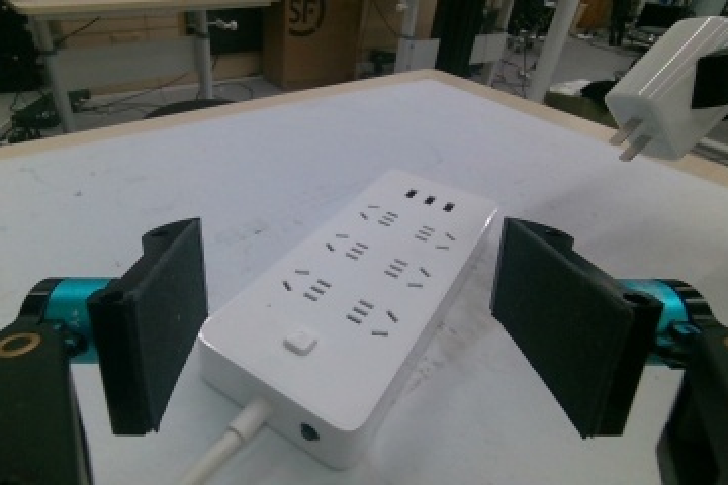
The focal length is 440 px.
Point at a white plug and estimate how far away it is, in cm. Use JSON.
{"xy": [650, 98], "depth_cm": 20.0}
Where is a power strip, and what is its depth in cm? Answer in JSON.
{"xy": [312, 346], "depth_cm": 19.3}
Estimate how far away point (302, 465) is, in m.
0.182
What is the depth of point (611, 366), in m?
0.070
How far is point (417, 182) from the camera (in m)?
0.325
